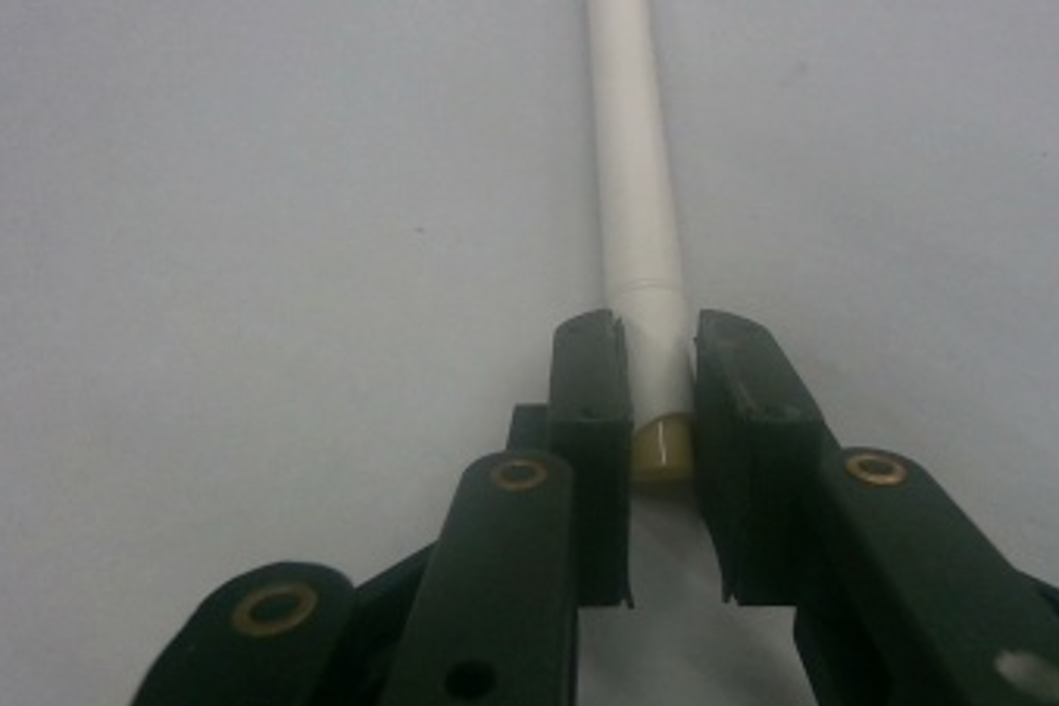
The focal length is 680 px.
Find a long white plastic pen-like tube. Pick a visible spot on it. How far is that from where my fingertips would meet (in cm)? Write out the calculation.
Where the fingertips would meet: pixel (662, 414), depth ~ 11.2 cm
Long white plastic pen-like tube: pixel (638, 226), depth ~ 10.9 cm
Ahead = object depth - fingertip depth = 10.9 - 11.2 = -0.3 cm
Right of the fingertips ~ -0.4 cm
Down from the fingertips ~ -3.0 cm
Distance = sqrt(ahead**2 + right**2 + down**2) = sqrt((-0.3)**2 + (-0.4)**2 + (-3.0)**2) = 3.0 cm
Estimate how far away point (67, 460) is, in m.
0.108
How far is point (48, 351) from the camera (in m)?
0.114
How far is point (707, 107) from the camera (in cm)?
13.3
